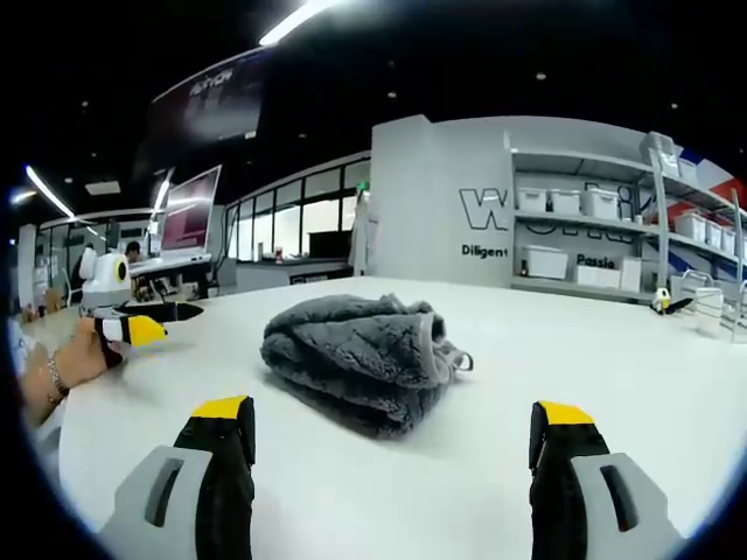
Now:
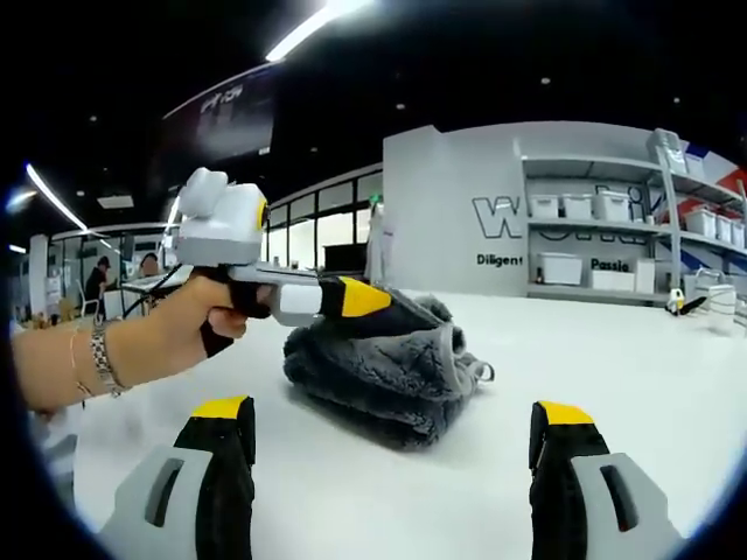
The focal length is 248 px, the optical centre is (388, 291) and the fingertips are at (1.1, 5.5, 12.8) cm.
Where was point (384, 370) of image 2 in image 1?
[361, 354]
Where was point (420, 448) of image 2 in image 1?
[395, 436]
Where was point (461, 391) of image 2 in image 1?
[438, 379]
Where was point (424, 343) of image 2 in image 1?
[403, 328]
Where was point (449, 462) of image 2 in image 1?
[426, 451]
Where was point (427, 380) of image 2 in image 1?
[404, 367]
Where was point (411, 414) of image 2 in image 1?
[385, 401]
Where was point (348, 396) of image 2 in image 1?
[323, 380]
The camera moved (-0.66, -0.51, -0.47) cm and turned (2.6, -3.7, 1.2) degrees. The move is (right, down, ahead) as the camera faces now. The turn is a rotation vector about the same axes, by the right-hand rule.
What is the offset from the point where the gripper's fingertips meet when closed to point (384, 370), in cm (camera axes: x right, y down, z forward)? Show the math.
Same point in image 1: (361, 354)
Lens distortion: small
Without the rotation = (361, 354) rotated by (-2.6, 3.7, -1.2) degrees = (378, 366)
Disparity in x = 378 - 384 = -6 px, too small to triangulate
Depth by eye ≈ 17.5 cm
Right of the camera = (x - centre x) · depth / focal length = (384 - 388) · 17.5 / 248 = -0.3 cm
Down from the camera = (y - centre y) · depth / focal length = (370 - 291) · 17.5 / 248 = 5.6 cm
Offset = (right, down, depth) - fingertips = (-0.3, 5.6, 17.5) - (1.1, 5.5, 12.8) = (-1.4, 0.1, 4.7) cm
Would closing now pinch that exact spot? no
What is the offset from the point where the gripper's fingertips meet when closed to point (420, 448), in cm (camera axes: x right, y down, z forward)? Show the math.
Same point in image 1: (395, 436)
Lens distortion: too large to triangulate
Depth by eye ≈ 16.4 cm
Right of the camera ≈ 2.5 cm
Down from the camera ≈ 12.2 cm
Offset = (right, down, depth) - fingertips = (2.5, 12.2, 16.4) - (1.1, 5.5, 12.8) = (1.4, 6.7, 3.6) cm
Would closing now pinch that exact spot? no
